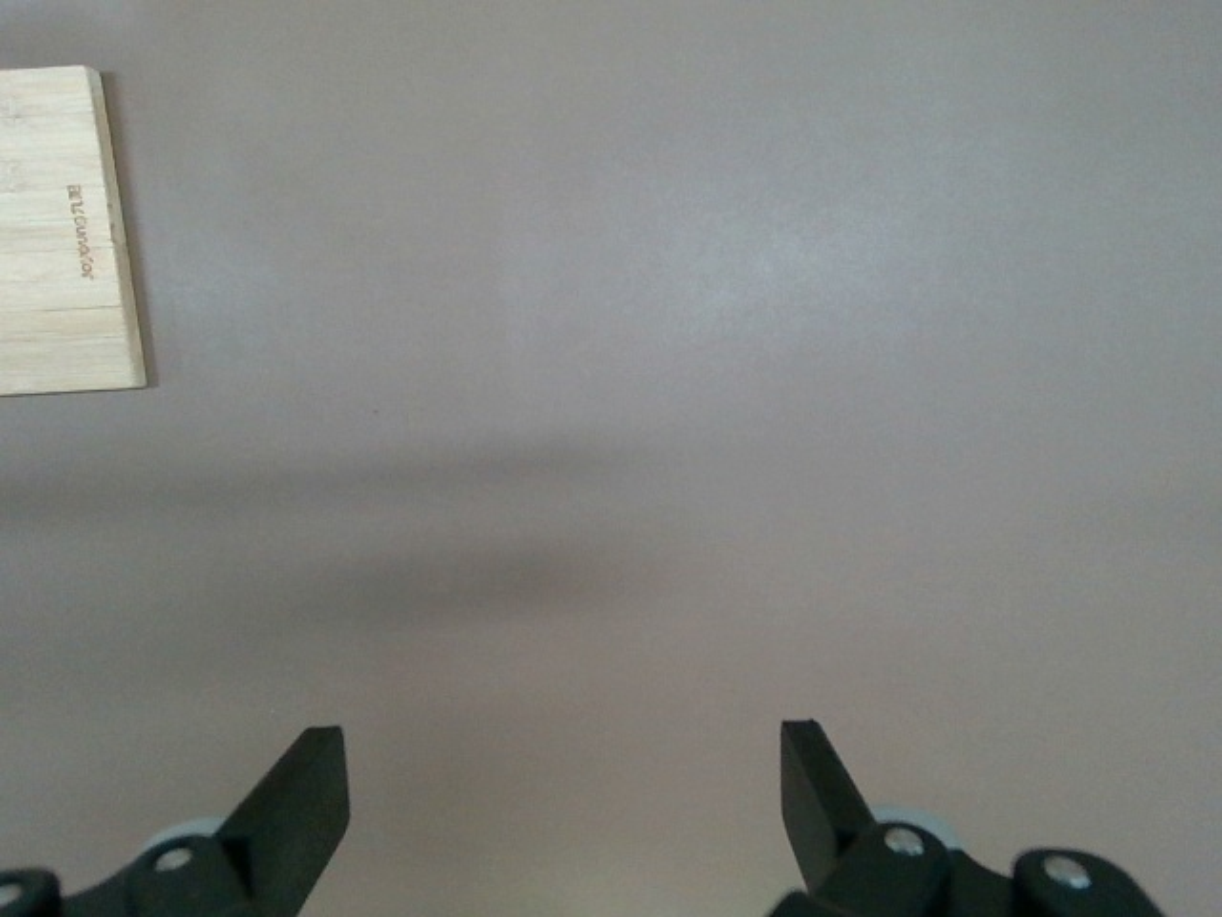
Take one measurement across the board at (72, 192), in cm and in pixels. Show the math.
Real span ~ 23.6 cm
Edges: (72, 67), (72, 390)
Span in the image = 390 - 67 = 323 px
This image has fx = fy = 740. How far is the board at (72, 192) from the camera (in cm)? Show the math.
Depth = focal length * real span / span in the image = 740 * 23.6 / 323 = 54.1 cm
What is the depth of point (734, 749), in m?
0.622
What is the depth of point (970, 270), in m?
0.549
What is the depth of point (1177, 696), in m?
0.597
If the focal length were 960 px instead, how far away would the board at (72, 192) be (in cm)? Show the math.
Depth = focal length * real span / span in the image = 960 * 23.6 / 323 = 70.1 cm
